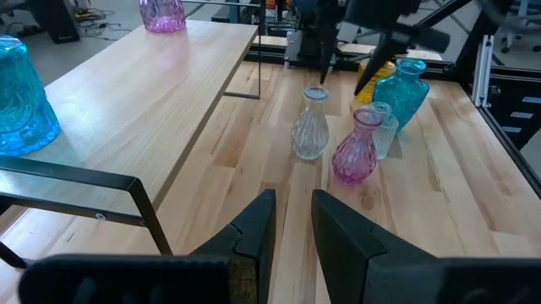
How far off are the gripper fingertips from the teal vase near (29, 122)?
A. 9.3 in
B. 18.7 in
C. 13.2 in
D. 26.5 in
A

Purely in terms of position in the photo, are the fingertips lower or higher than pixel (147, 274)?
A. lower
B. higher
B

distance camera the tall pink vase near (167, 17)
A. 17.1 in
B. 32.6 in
A

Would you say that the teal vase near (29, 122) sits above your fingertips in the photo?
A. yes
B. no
A

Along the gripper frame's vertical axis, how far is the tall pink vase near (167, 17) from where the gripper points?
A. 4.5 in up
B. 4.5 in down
A

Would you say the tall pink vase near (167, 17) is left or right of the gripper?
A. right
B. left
B

